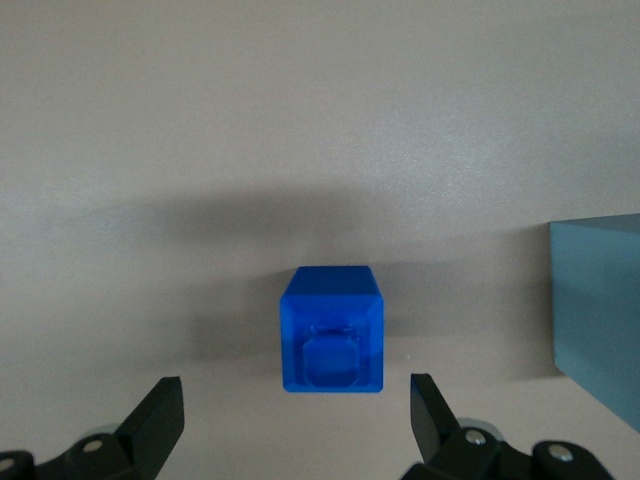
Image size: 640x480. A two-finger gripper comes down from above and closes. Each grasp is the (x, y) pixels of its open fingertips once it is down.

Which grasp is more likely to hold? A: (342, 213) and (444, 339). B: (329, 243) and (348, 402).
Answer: B

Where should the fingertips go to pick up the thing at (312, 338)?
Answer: [[266, 324], [400, 325]]

